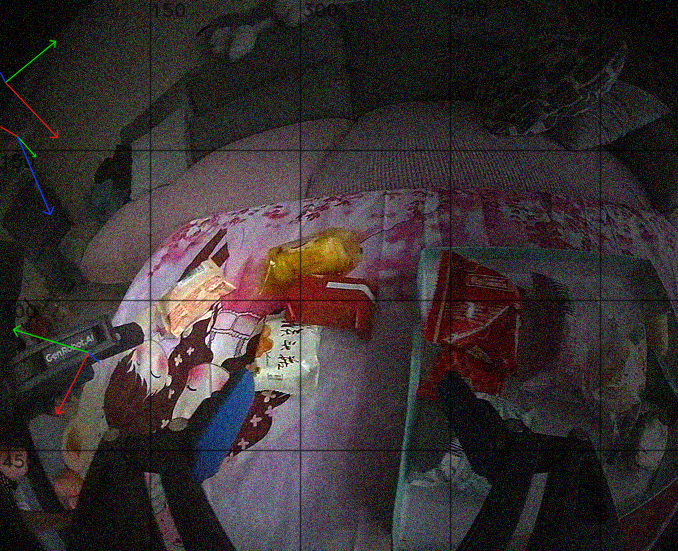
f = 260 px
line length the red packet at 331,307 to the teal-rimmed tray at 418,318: 7 centimeters
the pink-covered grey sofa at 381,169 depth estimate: 39 centimeters
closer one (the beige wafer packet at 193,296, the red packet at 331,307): The red packet
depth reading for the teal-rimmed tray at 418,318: 18 centimeters
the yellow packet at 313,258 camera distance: 24 centimeters
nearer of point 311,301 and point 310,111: Point 311,301
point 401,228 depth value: 28 centimeters
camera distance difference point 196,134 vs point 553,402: 75 centimeters
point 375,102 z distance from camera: 68 centimeters
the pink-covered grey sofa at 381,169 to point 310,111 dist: 60 centimeters
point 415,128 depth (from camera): 44 centimeters
